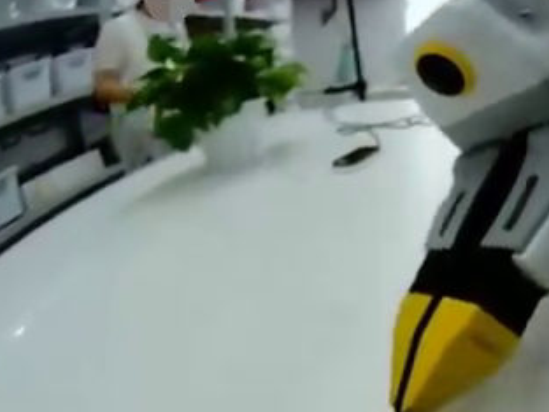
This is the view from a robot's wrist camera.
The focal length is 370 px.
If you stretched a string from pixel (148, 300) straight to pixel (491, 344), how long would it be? 11in or so.
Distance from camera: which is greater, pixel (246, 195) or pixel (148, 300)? My answer is pixel (246, 195).
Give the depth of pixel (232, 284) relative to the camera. Pixel (232, 284) sits about 12in away.
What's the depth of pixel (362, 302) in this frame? Somewhere near 9in.
